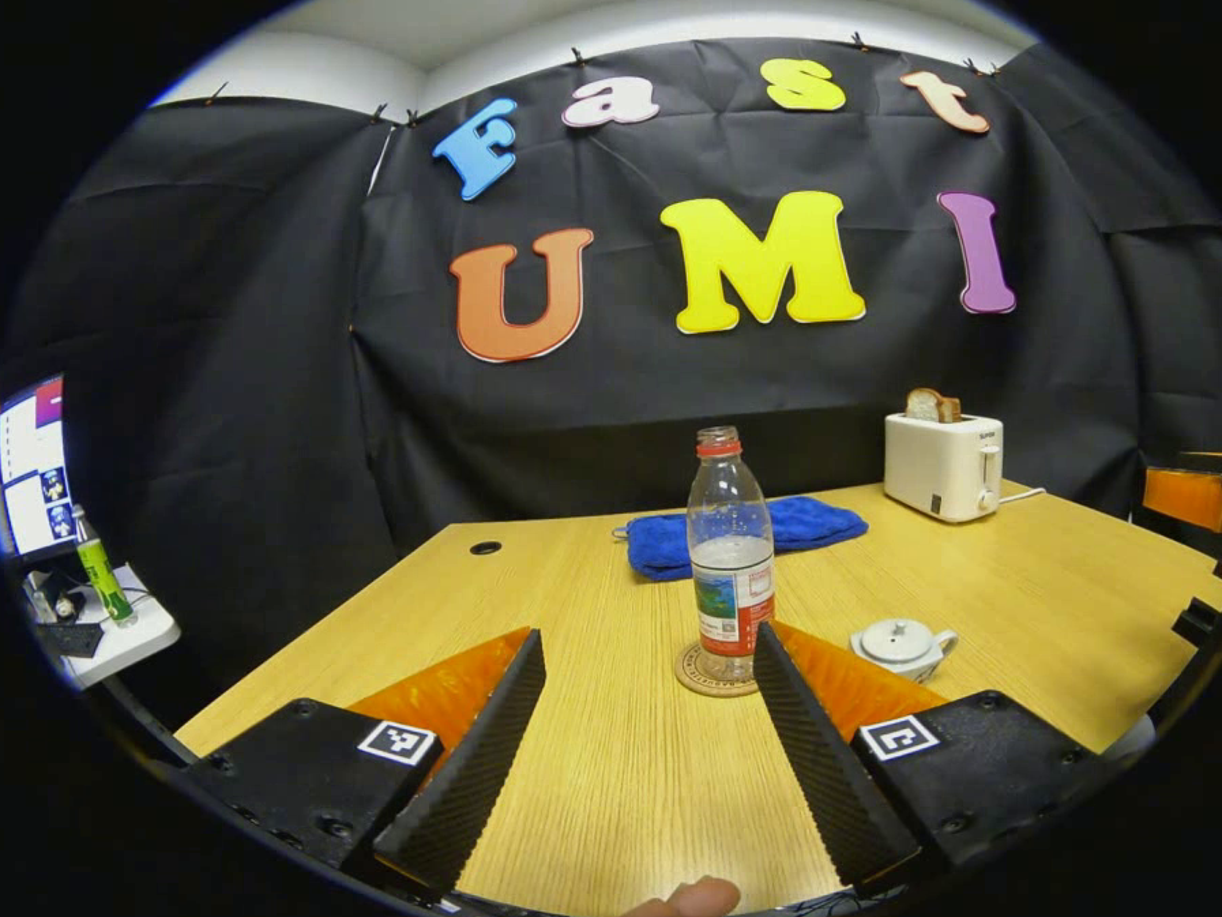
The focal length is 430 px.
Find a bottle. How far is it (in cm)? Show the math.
Position in the image: (728, 506)
Opposite edges: (690, 557), (773, 550)
Size in the image = sqrt((773 - 690)**2 + (557 - 550)**2) = 83 px
Actual size ~ 5.6 cm
Depth = focal length * actual size / size in the image = 430 * 5.6 / 83 = 29.0 cm
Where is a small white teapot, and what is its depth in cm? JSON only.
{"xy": [897, 642], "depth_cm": 21.6}
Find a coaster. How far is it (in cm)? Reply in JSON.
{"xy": [691, 676], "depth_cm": 29.6}
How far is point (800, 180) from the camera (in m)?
0.637
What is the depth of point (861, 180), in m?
0.614
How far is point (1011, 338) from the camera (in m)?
0.615
